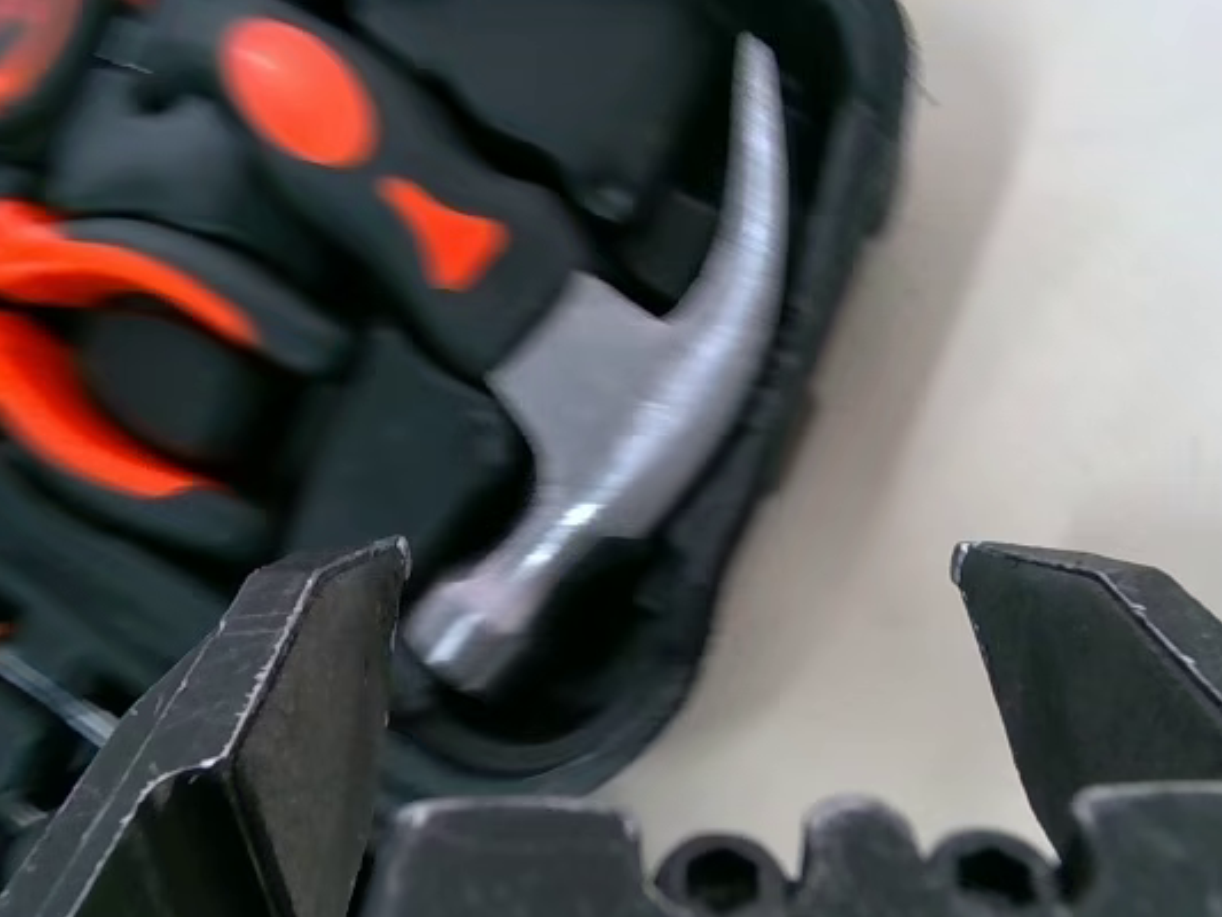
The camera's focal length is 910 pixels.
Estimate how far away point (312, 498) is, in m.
0.151
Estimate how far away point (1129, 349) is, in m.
0.122
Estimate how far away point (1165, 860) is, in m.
0.047
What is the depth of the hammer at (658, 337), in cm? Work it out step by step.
Real size ≈ 8.7 cm
Edge pixels: (422, 658), (787, 163)
Size in pixels = √((787 - 422)² + (658 - 163)²) = 615 px
Distance = focal length · real size / size in pixels = 910 · 8.7 / 615 = 12.9 cm
